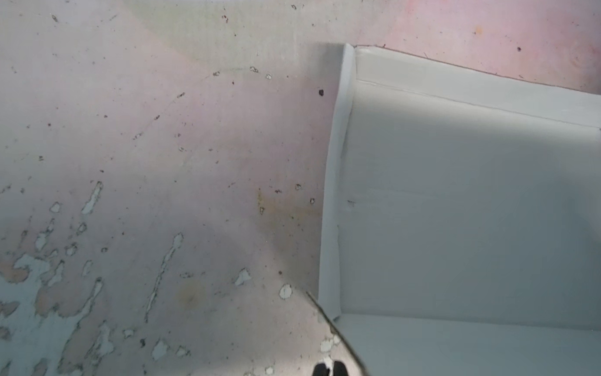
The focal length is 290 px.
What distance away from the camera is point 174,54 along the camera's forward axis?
181mm

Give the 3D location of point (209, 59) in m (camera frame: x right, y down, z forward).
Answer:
(-0.053, -0.070, 0.182)

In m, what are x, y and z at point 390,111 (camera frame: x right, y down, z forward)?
(0.057, -0.045, 0.184)

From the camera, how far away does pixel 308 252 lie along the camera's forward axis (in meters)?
0.161

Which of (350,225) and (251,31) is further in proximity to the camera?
(251,31)

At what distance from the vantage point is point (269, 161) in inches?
6.72

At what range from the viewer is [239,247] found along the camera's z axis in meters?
0.159

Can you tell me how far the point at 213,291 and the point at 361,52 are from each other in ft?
0.514

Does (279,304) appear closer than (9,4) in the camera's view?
Yes

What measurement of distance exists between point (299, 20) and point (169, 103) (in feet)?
0.306

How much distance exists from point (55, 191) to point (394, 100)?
19.2 cm

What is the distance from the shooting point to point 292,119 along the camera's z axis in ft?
0.582

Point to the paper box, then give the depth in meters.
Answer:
(472, 215), 0.172 meters

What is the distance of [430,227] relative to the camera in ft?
0.553

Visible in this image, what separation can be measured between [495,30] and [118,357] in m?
0.298

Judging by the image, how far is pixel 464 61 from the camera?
0.198m

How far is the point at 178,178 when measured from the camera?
0.165 metres
